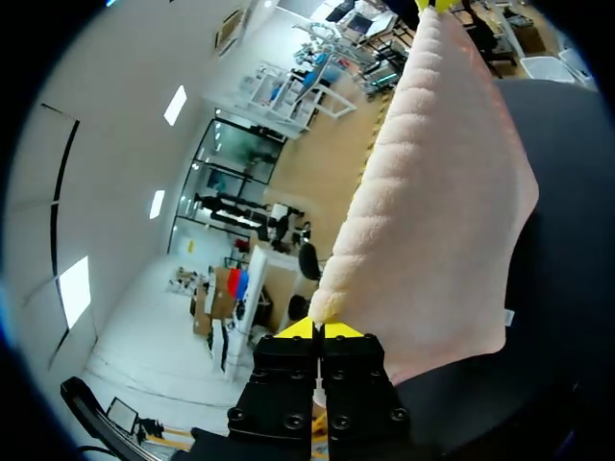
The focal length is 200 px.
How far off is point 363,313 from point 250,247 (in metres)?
3.741

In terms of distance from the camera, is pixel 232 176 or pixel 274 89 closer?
pixel 274 89

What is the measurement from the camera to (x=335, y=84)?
3.007 m

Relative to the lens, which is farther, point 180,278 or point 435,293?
point 180,278

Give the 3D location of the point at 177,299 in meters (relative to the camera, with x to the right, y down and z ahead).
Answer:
(-2.004, 0.890, 2.363)

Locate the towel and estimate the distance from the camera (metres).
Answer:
(432, 212), 0.119 metres

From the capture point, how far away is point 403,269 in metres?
0.121

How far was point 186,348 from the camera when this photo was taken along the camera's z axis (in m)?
1.660

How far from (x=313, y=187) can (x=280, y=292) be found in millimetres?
1379

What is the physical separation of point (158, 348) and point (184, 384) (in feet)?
1.700

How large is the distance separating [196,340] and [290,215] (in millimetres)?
2011

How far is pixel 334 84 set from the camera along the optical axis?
3.051 meters

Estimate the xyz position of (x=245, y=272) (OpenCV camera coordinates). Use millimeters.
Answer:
(-590, 290, 1631)

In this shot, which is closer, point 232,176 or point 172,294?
point 172,294

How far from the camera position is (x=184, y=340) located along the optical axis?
1.754 m

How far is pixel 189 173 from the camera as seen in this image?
10.549 ft

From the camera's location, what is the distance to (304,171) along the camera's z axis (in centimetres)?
292.9

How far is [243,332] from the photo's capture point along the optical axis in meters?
1.430
